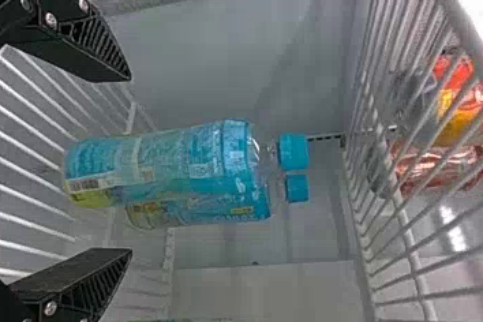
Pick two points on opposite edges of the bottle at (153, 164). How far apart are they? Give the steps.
True size ≈ 19.9 cm
Edge pixels: (64, 173), (306, 149)
Apparent size = √((306 - 64)² + (173 - 149)²) = 243 px
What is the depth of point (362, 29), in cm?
30.0
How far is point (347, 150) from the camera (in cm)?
44.3
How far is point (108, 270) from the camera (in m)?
0.137
